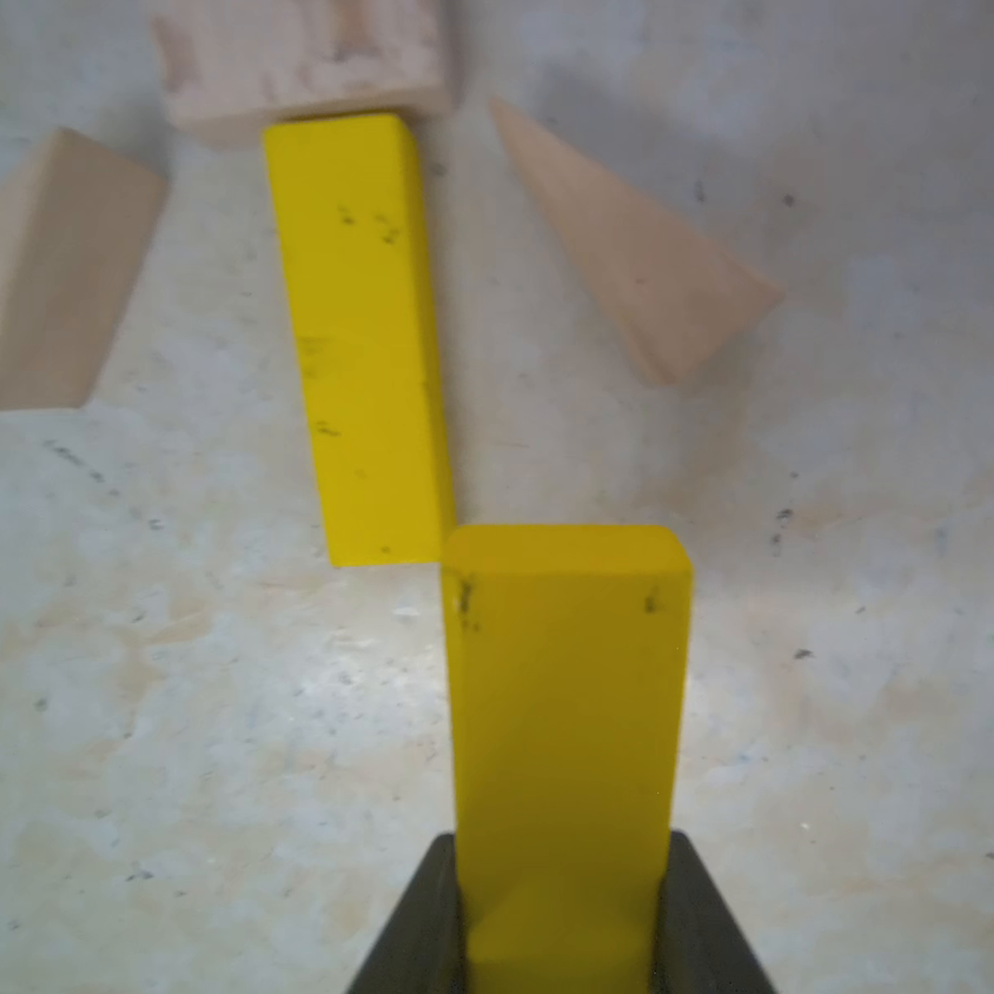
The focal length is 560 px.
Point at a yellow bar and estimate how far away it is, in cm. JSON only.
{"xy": [567, 602], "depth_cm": 6.2}
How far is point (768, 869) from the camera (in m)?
0.164
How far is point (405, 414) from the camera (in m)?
0.126
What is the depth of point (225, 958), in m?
0.184
